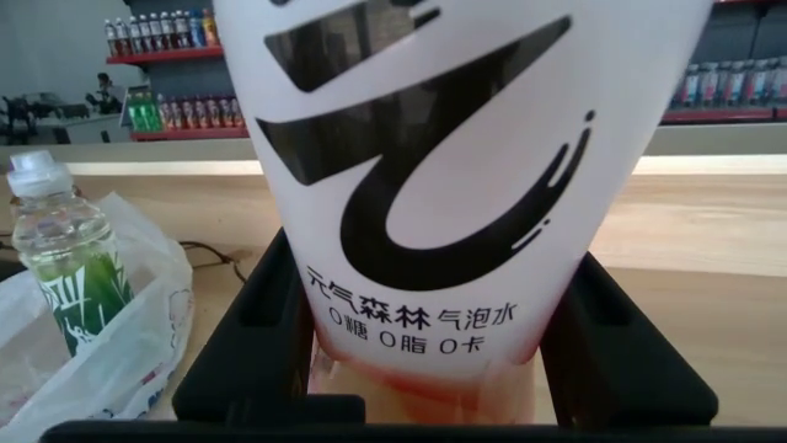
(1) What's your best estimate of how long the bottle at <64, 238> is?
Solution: The span of the bottle at <64, 238> along its longest direction is 16.1 cm.
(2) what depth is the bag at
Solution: The bag is at a depth of 34.0 cm.
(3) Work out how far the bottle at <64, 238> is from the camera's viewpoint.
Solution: The bottle at <64, 238> has a depth from the camera of 33.0 cm.
